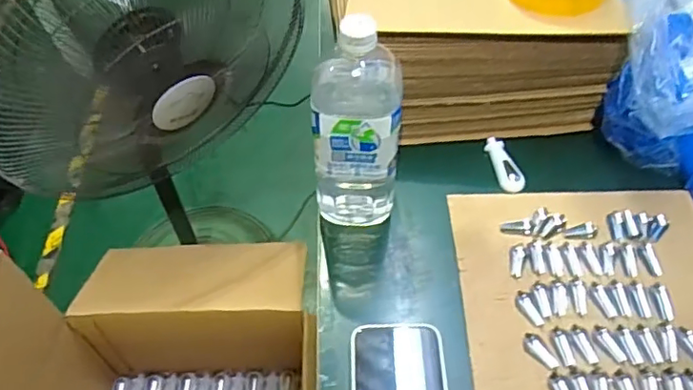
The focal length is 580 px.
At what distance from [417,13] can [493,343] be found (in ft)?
1.117

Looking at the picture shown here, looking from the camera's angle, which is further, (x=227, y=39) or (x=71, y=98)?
(x=227, y=39)

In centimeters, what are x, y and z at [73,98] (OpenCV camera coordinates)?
(-34.6, -12.2, 73.1)

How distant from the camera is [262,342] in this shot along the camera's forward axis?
0.930m

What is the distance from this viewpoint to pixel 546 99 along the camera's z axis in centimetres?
63.7

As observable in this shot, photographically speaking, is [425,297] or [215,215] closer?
[425,297]

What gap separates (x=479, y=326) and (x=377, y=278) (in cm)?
10.8

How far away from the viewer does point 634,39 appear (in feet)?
1.834

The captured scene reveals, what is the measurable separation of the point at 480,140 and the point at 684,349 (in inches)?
11.47

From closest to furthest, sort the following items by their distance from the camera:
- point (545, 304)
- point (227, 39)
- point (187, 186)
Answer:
1. point (545, 304)
2. point (227, 39)
3. point (187, 186)

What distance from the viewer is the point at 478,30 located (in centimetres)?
58.4

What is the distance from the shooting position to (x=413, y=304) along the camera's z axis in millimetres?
552

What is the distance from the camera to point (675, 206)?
23.61 inches

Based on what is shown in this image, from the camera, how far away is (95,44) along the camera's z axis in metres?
0.745

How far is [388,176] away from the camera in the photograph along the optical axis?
21.46 inches

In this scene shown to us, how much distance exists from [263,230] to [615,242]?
1003mm

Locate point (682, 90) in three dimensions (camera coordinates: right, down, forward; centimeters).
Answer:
(34.4, -10.7, 58.8)

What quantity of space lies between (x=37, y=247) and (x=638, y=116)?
137.5cm

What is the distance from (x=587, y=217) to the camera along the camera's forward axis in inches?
23.35

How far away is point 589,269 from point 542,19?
0.254m

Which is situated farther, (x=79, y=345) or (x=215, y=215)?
(x=215, y=215)

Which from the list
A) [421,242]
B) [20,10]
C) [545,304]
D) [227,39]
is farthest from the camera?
[227,39]

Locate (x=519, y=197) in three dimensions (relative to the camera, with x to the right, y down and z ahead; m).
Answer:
(0.183, 0.003, 0.609)
